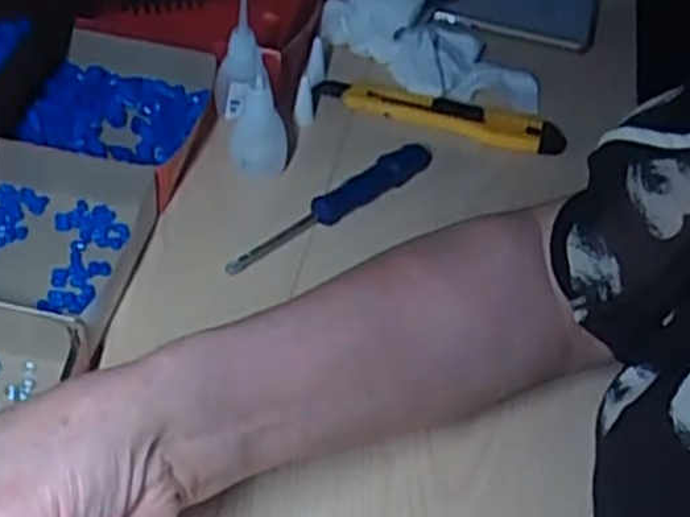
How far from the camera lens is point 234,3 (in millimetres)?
691

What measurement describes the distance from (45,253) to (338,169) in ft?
0.645

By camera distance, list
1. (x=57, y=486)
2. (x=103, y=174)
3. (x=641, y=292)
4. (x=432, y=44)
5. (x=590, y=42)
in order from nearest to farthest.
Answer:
(x=57, y=486), (x=641, y=292), (x=103, y=174), (x=432, y=44), (x=590, y=42)

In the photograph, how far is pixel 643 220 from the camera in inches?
14.85

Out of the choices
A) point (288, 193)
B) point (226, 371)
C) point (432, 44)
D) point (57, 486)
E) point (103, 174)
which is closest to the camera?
point (57, 486)

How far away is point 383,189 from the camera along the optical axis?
56.7cm

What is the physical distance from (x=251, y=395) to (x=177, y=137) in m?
0.275

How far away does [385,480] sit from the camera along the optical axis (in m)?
0.429

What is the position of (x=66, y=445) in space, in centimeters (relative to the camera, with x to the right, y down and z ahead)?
(-8.9, 5.9, 28.5)

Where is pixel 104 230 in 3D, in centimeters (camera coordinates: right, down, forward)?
(-13.8, -1.6, 51.7)

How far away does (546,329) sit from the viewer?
1.391ft

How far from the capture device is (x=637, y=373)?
364 millimetres

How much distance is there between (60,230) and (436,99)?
0.892 feet

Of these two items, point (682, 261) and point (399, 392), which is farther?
point (399, 392)

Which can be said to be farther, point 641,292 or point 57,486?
point 641,292

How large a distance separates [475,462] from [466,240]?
0.110 meters

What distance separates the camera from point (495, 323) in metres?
0.403

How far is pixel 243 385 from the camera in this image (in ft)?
1.077

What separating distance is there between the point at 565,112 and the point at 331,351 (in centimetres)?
43.9

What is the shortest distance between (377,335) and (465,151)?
0.870ft

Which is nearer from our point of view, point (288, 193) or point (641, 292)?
point (641, 292)

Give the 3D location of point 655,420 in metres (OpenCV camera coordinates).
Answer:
(0.114, 0.059, 0.330)

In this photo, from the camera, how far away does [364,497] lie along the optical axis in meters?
0.424
